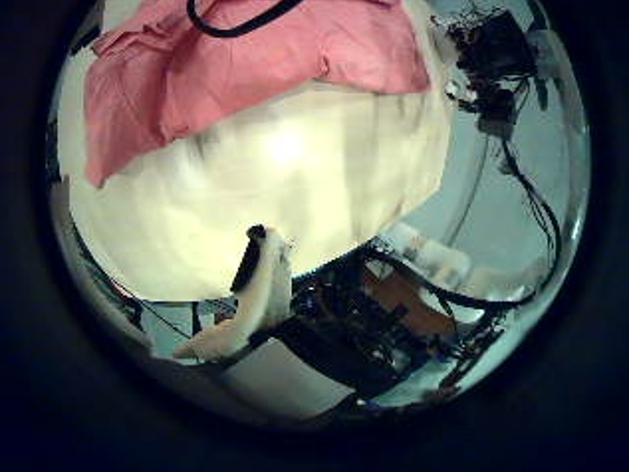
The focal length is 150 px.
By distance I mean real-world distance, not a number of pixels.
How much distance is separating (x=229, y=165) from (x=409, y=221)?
1560 mm

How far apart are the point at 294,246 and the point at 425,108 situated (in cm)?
46.8

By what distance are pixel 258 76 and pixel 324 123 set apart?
0.383 ft

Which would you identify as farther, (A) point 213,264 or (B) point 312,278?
(B) point 312,278

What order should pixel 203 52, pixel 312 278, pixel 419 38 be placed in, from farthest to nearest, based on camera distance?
pixel 312 278 → pixel 419 38 → pixel 203 52

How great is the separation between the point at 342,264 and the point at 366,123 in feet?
1.450

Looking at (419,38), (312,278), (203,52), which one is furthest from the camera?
(312,278)

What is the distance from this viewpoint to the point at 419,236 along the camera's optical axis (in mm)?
424

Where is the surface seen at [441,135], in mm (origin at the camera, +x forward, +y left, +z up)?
(342, -463, 287)

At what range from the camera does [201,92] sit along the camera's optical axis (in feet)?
0.226

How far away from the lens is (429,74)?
16.3cm

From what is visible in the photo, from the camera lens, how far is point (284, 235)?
27.1 centimetres

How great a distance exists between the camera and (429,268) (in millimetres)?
390

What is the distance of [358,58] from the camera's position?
0.312ft

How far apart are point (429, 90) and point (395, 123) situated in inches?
7.84

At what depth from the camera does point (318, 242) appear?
0.329 meters

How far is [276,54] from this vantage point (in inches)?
2.40

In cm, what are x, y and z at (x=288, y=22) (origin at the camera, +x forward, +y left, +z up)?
(3.8, 2.9, 18.6)

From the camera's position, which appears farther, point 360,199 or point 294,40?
point 360,199

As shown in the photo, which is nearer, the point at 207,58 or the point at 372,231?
the point at 207,58

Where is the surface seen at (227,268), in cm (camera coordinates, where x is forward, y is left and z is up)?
(27.2, 15.5, -7.3)

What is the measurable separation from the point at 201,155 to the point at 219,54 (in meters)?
0.114

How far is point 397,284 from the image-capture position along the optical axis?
5.125ft
